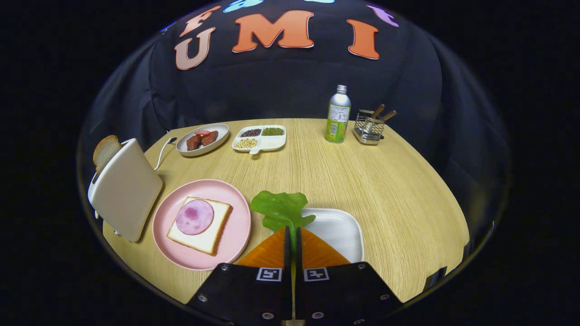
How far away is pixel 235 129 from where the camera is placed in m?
0.52

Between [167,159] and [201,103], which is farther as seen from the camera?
[201,103]

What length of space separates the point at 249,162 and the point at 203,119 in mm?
645

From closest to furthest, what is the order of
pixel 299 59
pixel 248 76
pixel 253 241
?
pixel 253 241 → pixel 299 59 → pixel 248 76

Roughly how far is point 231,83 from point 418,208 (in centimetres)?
87.6

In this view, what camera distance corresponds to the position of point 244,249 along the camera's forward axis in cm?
17.8

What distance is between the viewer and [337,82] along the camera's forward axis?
20.89 inches

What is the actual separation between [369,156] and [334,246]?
0.30m

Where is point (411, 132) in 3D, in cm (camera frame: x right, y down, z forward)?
(68.7, -24.3, 63.8)

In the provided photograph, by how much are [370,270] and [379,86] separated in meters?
0.77

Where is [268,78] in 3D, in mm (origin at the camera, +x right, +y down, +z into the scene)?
(-116, -466, 542)

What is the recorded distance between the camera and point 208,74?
507 millimetres

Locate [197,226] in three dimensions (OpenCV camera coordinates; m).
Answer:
(-0.146, 0.099, 0.176)

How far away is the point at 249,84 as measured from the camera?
0.56 meters

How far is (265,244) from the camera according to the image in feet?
0.35

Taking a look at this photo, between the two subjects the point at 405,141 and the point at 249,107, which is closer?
the point at 405,141

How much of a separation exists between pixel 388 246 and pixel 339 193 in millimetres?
150

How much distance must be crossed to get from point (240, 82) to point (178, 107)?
502 millimetres

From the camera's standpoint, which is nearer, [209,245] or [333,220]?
[209,245]

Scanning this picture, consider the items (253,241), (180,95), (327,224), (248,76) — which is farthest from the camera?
(180,95)

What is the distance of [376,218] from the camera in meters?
0.22

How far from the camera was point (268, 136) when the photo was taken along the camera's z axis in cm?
43.6

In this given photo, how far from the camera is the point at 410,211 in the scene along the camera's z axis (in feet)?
0.74
